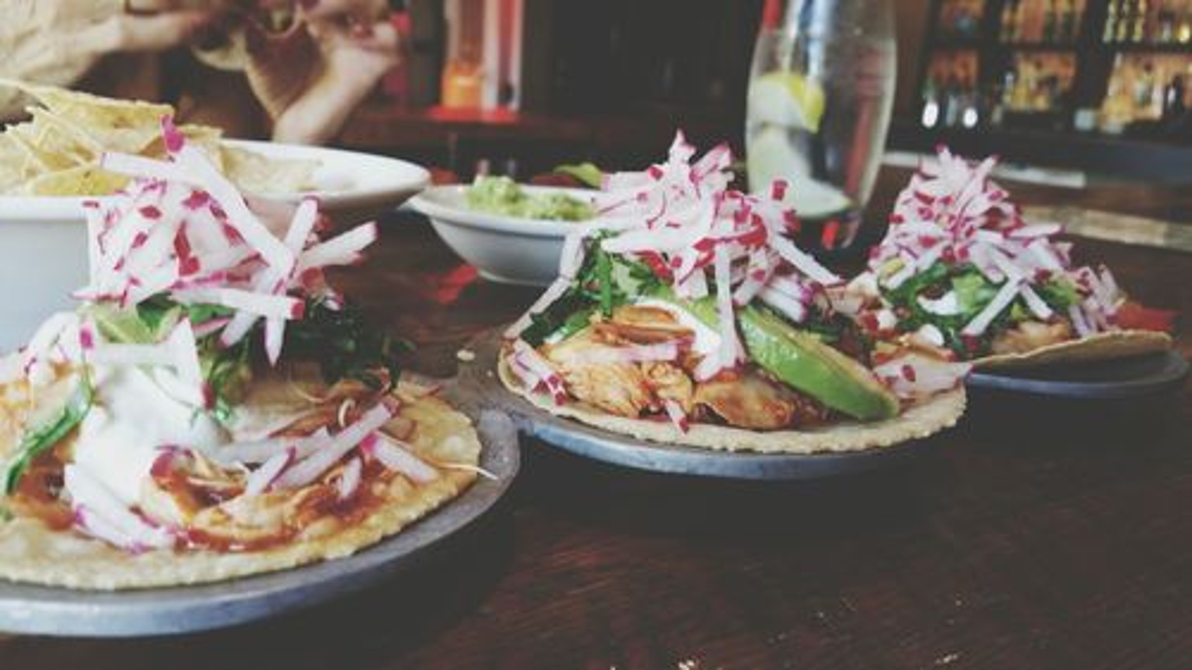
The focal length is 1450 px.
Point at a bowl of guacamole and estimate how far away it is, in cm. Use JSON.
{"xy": [506, 225], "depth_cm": 61.3}
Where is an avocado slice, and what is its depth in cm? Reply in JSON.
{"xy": [802, 361], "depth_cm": 43.5}
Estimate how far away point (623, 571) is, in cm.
37.9
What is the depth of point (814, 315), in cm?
47.1
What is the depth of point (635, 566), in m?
0.382
